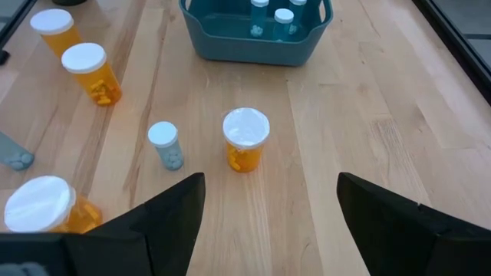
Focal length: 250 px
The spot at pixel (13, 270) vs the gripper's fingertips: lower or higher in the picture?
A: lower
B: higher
A
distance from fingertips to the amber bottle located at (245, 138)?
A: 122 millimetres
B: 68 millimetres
A
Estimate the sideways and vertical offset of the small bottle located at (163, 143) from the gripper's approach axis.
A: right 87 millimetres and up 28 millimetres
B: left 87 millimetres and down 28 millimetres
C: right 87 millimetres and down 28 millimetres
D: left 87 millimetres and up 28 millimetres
B
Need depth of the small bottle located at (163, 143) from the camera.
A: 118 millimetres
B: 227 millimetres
B
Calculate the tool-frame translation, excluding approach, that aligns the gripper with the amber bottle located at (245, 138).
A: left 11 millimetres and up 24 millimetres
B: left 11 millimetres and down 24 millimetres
B
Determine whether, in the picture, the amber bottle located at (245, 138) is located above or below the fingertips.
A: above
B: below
A
